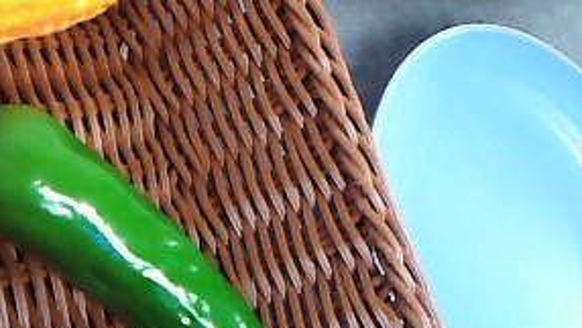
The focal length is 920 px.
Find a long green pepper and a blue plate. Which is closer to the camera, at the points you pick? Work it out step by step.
Long green pepper: at (25, 176), depth ~ 21.9 cm
Blue plate: at (536, 206), depth ~ 41.3 cm
Compare the depths: 21.9 < 41.3
Closer: long green pepper
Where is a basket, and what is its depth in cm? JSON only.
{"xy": [210, 84], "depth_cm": 27.8}
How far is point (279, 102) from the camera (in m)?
0.270
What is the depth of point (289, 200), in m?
0.271
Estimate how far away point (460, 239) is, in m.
0.376
